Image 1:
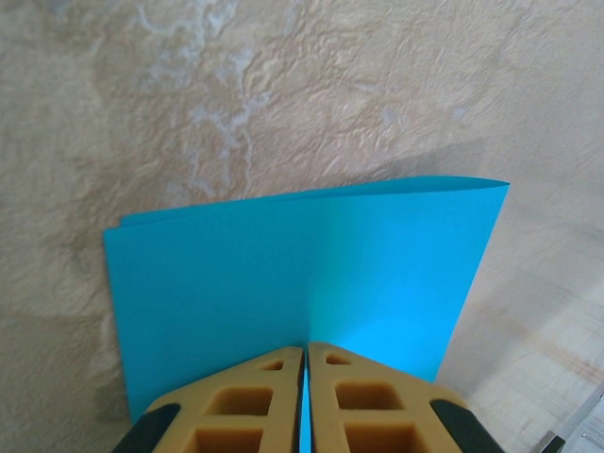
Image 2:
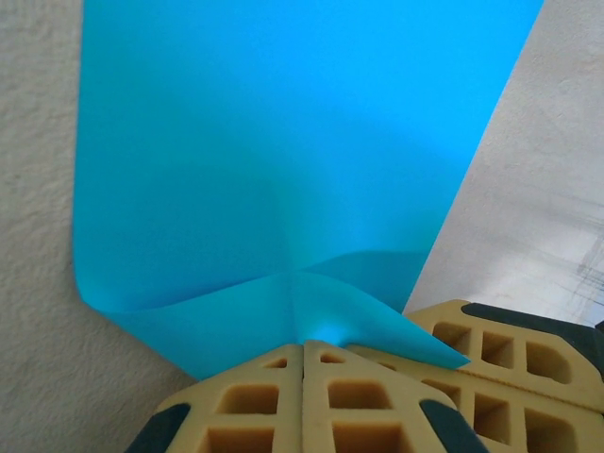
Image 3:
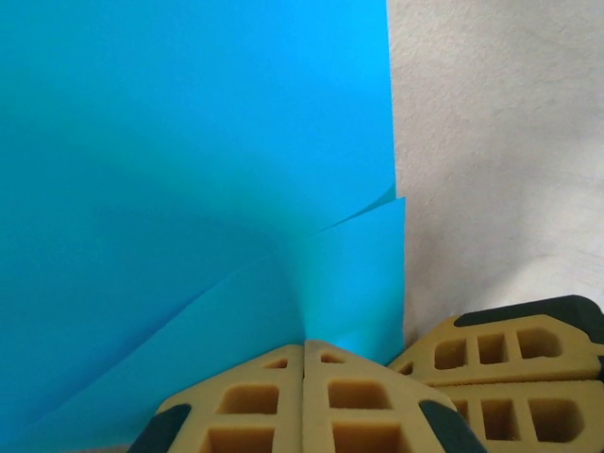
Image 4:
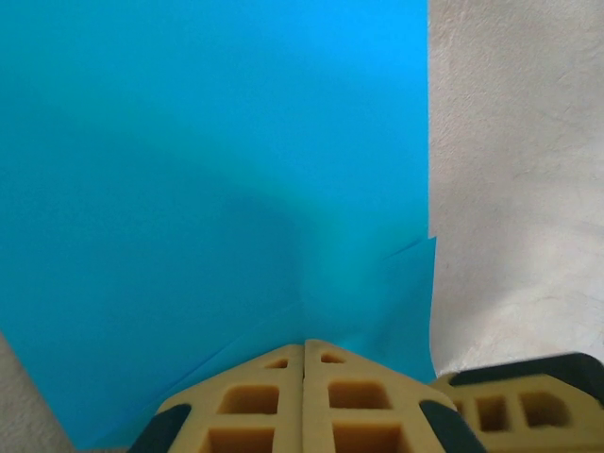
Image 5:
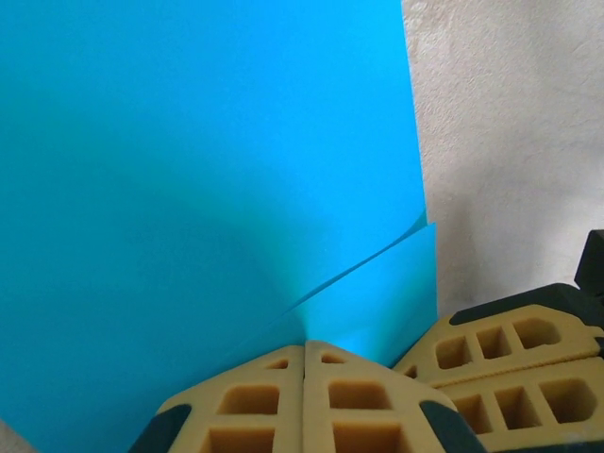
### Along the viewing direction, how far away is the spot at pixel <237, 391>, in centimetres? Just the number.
7.1

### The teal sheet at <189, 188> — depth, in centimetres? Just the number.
6.3

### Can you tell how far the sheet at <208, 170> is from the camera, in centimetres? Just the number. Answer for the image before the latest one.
6.8

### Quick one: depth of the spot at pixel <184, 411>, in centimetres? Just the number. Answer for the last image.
6.2

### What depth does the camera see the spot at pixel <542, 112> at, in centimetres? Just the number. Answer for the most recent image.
13.3

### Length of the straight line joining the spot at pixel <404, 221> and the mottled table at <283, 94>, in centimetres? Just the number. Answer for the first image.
4.5

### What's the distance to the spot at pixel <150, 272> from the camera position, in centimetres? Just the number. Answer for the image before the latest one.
6.6

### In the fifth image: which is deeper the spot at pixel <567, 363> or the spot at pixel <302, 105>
spot at pixel <567, 363>

